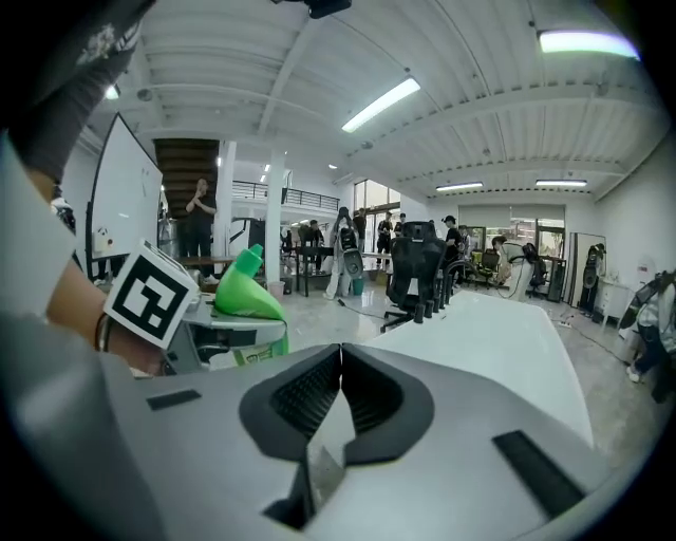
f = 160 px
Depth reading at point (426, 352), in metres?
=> 0.49m
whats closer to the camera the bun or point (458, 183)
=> No bun in view, so I can't say.
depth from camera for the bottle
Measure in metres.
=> 0.18m
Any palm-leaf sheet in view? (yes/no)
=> No
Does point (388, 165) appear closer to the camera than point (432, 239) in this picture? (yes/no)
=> No
